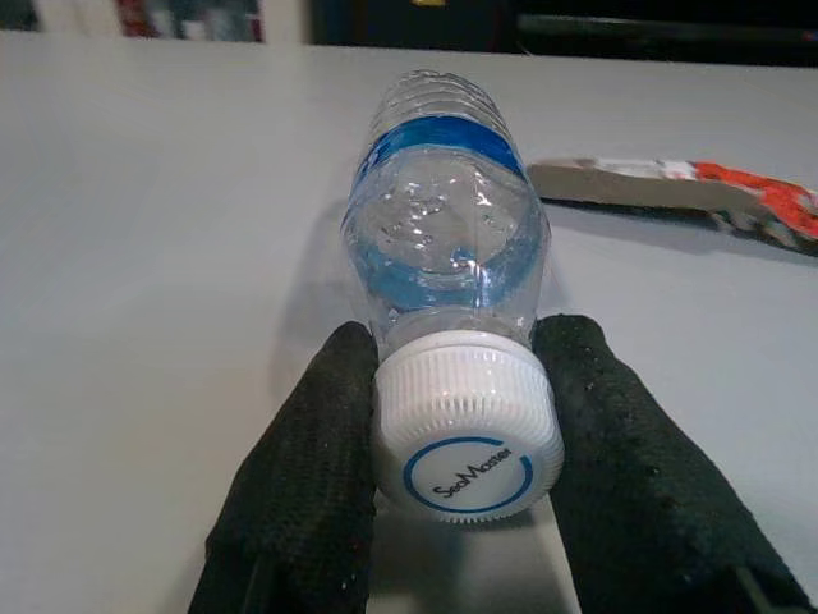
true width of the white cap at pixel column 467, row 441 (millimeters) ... 27
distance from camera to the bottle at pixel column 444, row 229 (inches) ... 4
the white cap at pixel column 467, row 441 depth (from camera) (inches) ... 3
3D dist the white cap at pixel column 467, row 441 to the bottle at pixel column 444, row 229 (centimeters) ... 5
